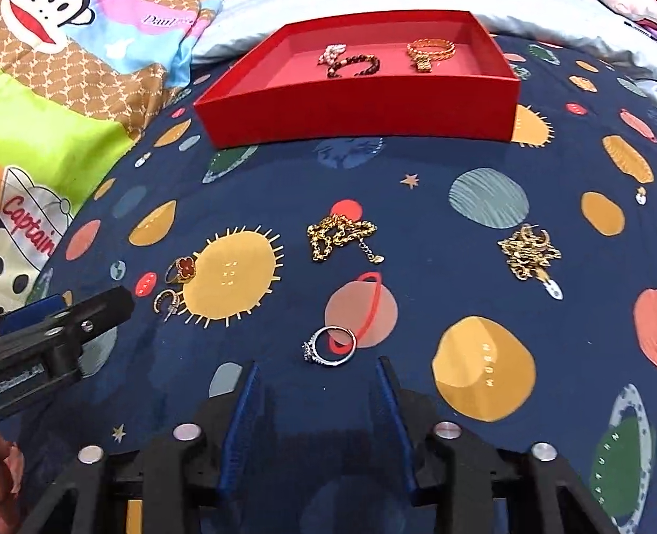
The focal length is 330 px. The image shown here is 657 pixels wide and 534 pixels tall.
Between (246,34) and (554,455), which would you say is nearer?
(554,455)

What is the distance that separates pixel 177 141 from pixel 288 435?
0.310 m

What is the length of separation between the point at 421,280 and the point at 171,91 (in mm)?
488

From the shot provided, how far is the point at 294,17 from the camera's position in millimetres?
411

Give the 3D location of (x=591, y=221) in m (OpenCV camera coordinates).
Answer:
(0.159, -0.030, 0.154)

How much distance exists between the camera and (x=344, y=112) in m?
0.217

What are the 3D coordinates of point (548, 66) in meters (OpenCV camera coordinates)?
(0.258, -0.239, 0.274)

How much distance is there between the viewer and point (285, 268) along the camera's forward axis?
0.597ft

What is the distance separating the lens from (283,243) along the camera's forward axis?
0.630 feet

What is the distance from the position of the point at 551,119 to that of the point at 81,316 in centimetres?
34.0

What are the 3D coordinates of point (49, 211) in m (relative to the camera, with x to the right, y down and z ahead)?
(-0.309, -0.068, 0.271)

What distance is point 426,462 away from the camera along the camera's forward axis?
0.069 metres

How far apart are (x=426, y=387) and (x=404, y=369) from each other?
0.013 m

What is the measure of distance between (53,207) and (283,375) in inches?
13.22

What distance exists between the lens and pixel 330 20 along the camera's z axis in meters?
0.342

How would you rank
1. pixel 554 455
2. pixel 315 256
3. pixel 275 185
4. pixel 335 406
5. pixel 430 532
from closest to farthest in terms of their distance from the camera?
pixel 554 455 → pixel 430 532 → pixel 335 406 → pixel 315 256 → pixel 275 185

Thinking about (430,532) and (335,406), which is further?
(335,406)

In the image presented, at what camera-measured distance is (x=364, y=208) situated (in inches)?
7.62

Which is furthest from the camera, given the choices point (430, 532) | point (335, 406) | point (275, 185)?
point (275, 185)

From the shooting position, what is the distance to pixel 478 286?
0.150 m

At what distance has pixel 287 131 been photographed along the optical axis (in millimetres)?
241

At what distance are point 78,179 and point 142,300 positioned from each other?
240mm
